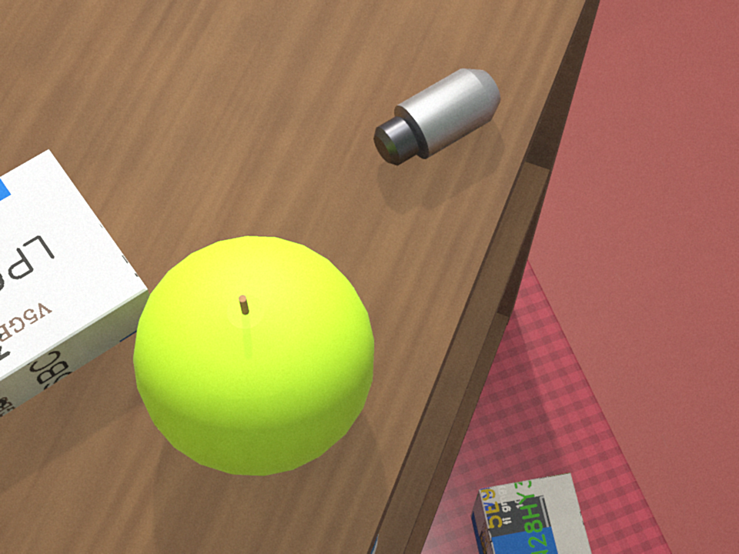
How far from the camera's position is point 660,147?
5.973 ft

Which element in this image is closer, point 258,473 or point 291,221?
point 258,473

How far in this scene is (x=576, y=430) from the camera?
94.2cm

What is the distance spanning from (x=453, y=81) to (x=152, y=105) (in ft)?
0.408

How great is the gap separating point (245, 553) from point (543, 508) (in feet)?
1.492

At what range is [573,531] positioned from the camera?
83.0 centimetres

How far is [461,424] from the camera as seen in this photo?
3.040 feet

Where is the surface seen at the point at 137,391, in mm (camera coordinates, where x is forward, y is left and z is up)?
(442, 85, -42)

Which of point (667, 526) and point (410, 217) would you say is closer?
point (410, 217)

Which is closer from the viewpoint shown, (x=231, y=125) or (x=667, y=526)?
(x=231, y=125)

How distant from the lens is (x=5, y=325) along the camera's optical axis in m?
0.423

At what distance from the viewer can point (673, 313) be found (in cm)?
170.4

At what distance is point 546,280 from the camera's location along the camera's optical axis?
1.726 metres

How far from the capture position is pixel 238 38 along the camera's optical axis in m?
0.510

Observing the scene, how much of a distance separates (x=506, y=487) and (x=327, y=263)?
47.9 centimetres

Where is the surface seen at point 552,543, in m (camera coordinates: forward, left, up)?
(0.826, -0.126, -0.183)

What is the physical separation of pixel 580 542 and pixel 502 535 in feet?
0.175
